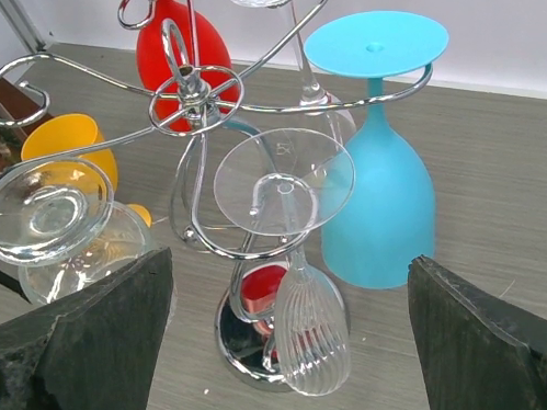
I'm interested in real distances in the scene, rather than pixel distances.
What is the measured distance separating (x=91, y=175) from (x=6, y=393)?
6.55 inches

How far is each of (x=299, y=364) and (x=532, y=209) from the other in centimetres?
38.9

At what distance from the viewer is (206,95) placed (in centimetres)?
26.5

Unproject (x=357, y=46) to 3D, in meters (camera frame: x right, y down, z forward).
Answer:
(0.046, -0.086, 0.254)

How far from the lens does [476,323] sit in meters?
0.091

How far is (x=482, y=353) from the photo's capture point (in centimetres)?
8.8

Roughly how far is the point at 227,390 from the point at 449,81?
545mm

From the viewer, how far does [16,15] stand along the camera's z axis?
0.932m

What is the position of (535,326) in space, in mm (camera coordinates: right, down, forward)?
(49, 23, 86)

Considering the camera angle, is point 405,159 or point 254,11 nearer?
point 405,159

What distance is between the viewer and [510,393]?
77mm

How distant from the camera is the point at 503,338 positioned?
0.080 m

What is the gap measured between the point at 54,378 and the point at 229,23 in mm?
781

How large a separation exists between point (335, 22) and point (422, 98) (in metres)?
0.469

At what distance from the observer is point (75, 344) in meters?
0.087

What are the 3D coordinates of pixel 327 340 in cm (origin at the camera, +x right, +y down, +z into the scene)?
(3.6, 8.9, 30.9)

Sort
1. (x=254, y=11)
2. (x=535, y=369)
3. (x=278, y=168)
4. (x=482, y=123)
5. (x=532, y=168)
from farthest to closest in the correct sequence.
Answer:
(x=254, y=11)
(x=482, y=123)
(x=532, y=168)
(x=278, y=168)
(x=535, y=369)

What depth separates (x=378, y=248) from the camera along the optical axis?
0.303 metres

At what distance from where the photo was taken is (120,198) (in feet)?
2.217

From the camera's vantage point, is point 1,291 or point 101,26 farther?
point 101,26

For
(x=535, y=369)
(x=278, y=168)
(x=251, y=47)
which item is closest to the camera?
(x=535, y=369)

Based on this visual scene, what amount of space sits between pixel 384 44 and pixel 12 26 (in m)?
0.920

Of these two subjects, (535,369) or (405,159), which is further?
(405,159)
